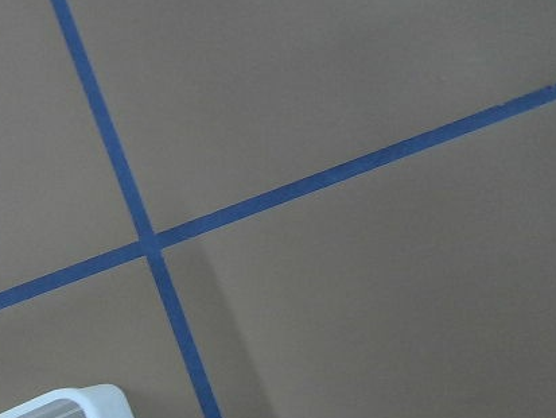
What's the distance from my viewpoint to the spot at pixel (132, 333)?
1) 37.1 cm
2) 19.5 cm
1
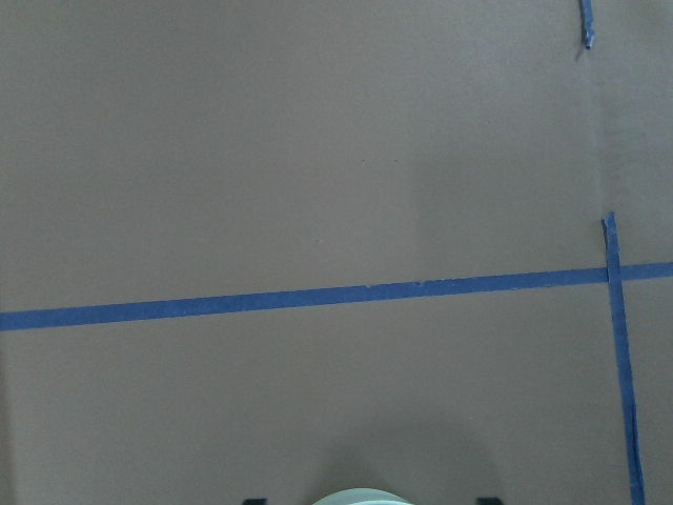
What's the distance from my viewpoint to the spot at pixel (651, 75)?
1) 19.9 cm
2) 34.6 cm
2
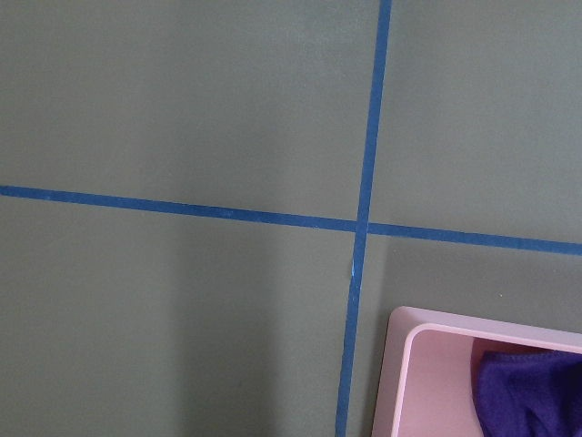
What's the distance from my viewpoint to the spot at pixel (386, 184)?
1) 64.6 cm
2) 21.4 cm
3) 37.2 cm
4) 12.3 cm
3
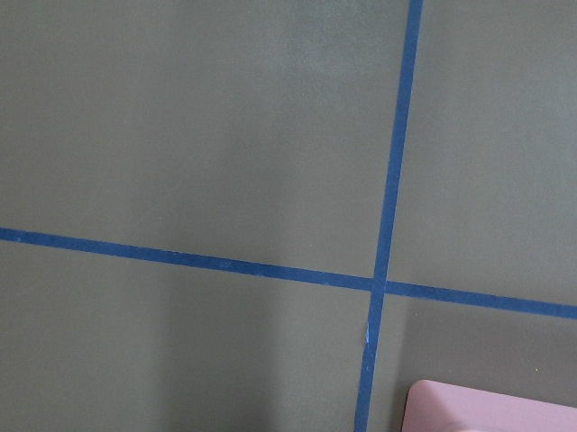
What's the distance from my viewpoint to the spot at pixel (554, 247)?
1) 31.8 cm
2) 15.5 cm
1
